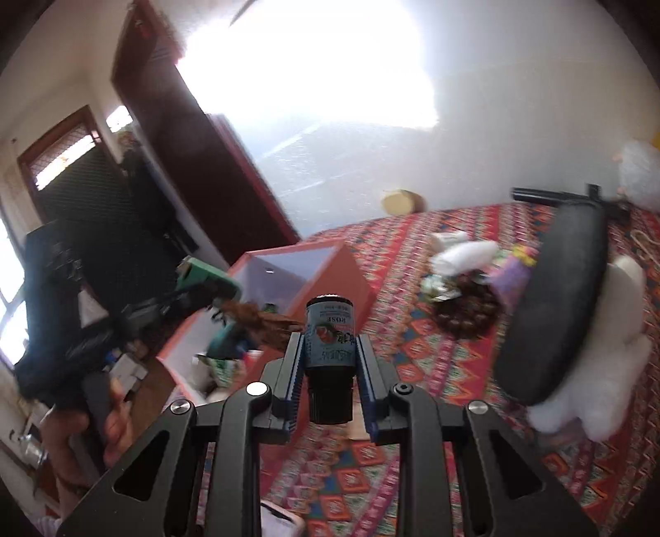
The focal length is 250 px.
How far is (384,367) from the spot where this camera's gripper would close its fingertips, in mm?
43

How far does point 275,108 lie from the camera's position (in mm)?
673

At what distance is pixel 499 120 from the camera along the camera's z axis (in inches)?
14.95

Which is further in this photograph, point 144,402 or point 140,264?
point 140,264

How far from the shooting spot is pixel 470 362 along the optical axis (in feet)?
0.855

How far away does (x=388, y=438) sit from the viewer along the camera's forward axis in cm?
6.4

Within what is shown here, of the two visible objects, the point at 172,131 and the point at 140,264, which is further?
the point at 140,264

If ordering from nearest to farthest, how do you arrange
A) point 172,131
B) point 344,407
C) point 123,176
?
1. point 344,407
2. point 172,131
3. point 123,176

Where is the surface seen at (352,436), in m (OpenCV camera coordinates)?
(0.033, 0.195, 0.259)

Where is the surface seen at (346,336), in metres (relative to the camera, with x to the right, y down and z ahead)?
(0.009, 0.027, 0.110)

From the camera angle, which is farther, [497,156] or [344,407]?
[497,156]

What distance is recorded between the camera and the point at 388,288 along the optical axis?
43.9 cm

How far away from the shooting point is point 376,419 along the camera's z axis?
68 mm

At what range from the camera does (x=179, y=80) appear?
72.7 centimetres

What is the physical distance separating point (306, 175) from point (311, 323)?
2.574 ft

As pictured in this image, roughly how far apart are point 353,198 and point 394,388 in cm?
75.6

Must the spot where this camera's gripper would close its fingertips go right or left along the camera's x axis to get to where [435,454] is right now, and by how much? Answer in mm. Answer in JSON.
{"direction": "right", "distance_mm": 27}

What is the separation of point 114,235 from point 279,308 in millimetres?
2047

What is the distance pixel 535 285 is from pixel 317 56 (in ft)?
2.273

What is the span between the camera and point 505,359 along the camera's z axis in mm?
208

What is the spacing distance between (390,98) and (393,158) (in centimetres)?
16.5

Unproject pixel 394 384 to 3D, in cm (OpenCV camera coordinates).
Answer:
(2.4, 3.8, 7.9)

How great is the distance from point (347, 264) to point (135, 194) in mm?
1947

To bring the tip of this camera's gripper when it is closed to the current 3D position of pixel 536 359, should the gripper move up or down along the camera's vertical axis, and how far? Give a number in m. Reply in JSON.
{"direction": "down", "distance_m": 0.042}

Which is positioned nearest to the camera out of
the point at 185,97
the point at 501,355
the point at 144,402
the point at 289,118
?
the point at 501,355

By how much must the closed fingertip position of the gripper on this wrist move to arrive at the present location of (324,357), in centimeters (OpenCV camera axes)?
(-0.2, -0.1, -2.6)

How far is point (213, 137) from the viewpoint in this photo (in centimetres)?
89.9
